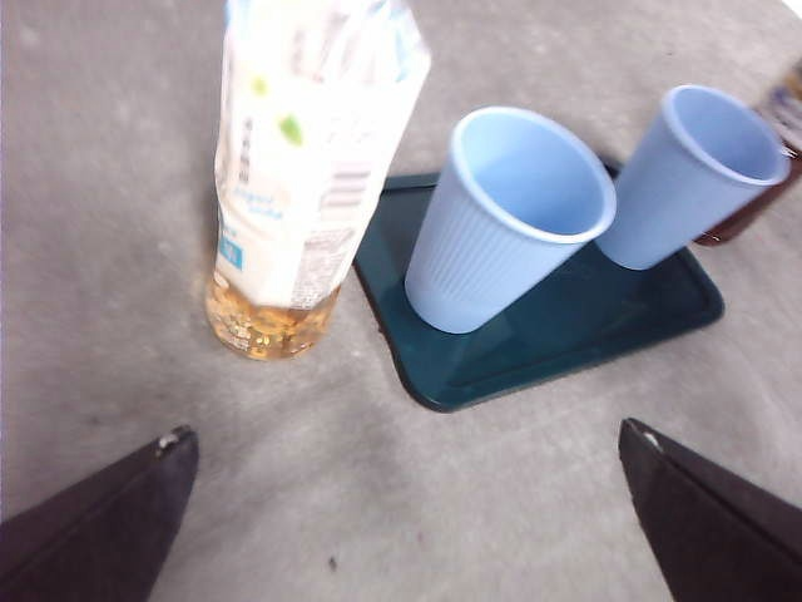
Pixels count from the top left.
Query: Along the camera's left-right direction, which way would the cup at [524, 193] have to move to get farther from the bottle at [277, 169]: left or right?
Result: right
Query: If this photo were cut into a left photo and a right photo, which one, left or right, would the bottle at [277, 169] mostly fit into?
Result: left
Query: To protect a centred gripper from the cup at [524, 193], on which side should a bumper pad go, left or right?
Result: right
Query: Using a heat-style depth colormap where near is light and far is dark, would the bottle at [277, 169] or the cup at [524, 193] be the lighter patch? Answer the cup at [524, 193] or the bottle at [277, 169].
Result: the bottle
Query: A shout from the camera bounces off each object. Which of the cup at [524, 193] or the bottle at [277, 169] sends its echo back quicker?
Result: the bottle
